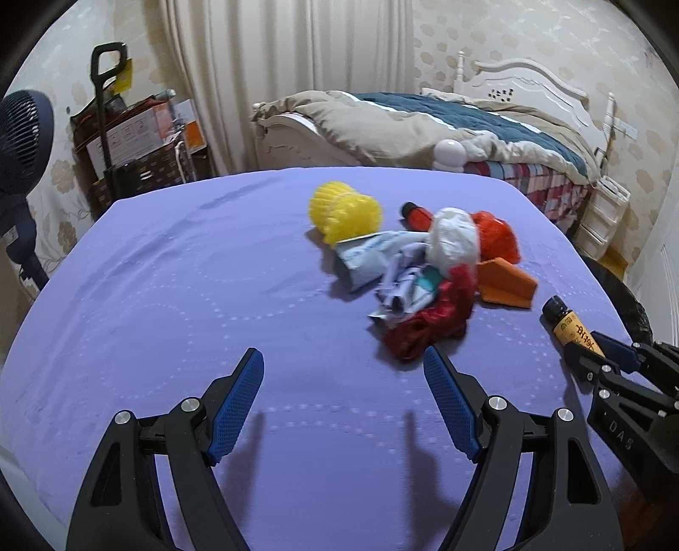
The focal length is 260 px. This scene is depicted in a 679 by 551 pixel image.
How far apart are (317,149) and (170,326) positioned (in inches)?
31.10

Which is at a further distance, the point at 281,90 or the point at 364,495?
the point at 281,90

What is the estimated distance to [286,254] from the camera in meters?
0.223

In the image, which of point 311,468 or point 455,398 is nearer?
point 455,398

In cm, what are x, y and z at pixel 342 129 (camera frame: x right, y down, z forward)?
(0.0, -38.0, 55.7)

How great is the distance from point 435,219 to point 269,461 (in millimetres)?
185

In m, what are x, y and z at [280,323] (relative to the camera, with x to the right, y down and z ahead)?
(-0.042, 0.026, 0.171)

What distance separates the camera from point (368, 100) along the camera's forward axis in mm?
958

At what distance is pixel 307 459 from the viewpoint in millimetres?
108

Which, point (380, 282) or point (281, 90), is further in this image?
point (281, 90)

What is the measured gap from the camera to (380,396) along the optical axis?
0.133 meters

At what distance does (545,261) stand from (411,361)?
0.193 m

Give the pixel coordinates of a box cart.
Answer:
(135, 143)

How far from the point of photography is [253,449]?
111mm

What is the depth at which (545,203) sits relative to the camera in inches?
30.60

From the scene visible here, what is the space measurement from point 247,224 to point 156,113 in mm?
900

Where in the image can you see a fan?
(21, 139)

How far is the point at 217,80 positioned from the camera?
1.175 metres

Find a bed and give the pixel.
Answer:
(445,123)

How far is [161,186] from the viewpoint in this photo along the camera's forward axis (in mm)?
794
